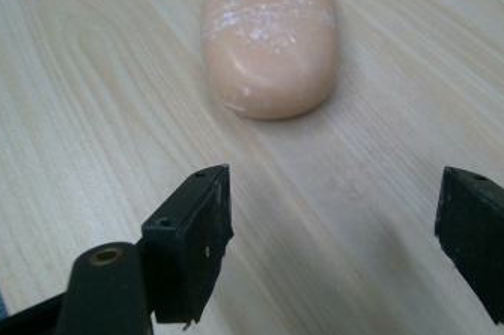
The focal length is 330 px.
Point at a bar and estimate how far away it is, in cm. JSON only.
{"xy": [271, 45], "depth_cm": 12.5}
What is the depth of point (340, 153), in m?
0.139
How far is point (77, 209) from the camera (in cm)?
12.9
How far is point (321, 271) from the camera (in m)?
0.122
